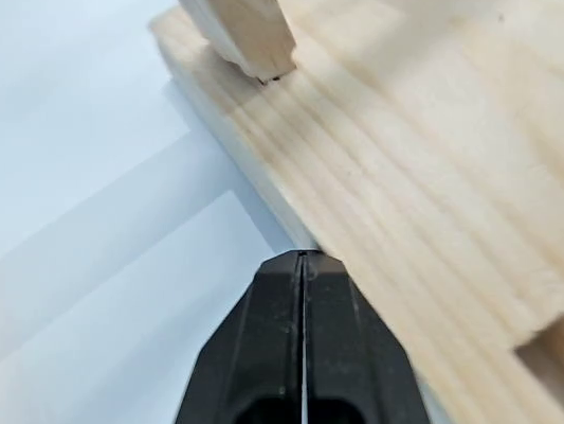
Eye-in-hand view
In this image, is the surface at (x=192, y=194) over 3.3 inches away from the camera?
Yes.
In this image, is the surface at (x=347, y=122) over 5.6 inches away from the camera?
No.
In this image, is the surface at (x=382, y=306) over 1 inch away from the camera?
Yes.
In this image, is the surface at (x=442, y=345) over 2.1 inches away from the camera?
Yes.
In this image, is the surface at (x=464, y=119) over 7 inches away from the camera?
No.
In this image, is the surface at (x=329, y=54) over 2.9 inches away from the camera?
Yes.
